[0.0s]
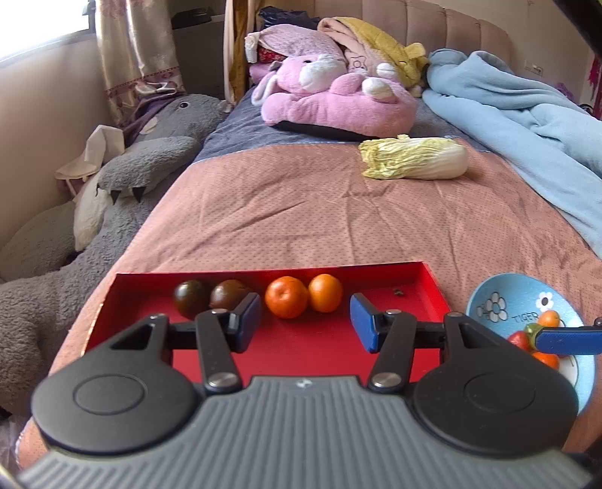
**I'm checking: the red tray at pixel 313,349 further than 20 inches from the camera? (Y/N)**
N

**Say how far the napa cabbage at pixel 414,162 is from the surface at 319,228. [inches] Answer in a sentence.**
It comes to 8.8 inches.

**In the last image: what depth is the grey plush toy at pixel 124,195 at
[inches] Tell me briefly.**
25.8 inches or so.

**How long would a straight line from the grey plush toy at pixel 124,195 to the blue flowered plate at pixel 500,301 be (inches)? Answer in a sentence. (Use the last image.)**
That's roughly 33.6 inches.

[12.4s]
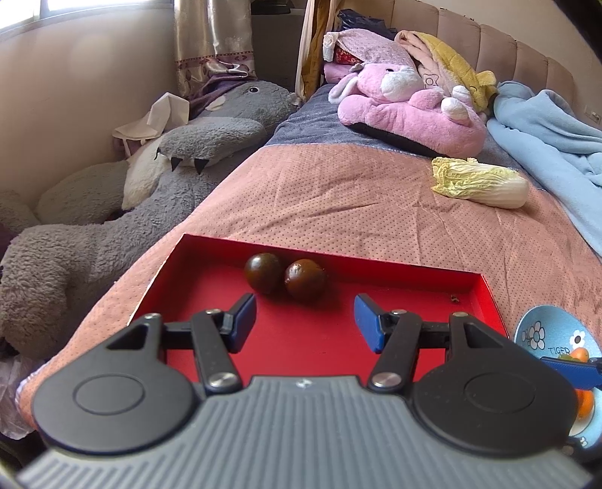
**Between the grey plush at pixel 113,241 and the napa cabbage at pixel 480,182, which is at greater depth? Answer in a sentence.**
The grey plush is further.

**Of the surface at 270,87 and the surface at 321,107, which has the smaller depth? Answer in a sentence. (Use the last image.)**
It's the surface at 321,107.

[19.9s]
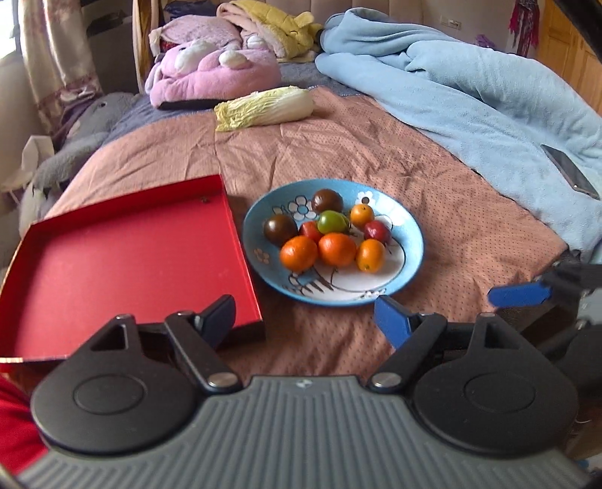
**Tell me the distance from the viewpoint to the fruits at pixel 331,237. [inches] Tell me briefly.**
Around 11.1 inches.

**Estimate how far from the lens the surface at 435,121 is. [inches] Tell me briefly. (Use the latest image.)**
Around 19.1 inches.

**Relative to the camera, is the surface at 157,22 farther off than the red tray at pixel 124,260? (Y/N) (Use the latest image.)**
Y

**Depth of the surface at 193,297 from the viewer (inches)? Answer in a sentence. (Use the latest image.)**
The surface at 193,297 sits about 10.1 inches away.

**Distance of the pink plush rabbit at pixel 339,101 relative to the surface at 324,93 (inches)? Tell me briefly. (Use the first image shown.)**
About 2.1 inches.

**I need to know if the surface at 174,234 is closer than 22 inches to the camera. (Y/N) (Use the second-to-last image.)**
Y

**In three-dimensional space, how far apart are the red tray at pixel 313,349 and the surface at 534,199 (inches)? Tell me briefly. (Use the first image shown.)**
roughly 21.1 inches

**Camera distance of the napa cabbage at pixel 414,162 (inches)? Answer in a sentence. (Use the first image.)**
That's 17.7 inches.

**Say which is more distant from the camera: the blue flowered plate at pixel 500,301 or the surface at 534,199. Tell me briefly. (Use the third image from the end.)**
The surface at 534,199, by depth.

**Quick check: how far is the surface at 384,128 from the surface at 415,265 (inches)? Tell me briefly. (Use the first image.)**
~13.7 inches

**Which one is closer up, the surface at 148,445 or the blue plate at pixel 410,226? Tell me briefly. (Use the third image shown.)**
Going with the surface at 148,445.

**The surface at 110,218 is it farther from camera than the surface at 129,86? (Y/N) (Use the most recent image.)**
N

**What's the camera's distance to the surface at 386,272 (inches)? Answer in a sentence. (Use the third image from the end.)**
It's 11.2 inches away.

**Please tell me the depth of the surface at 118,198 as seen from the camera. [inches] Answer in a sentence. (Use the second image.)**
It's 29.7 inches away.

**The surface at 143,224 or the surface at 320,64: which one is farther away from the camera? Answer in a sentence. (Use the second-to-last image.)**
That would be the surface at 320,64.

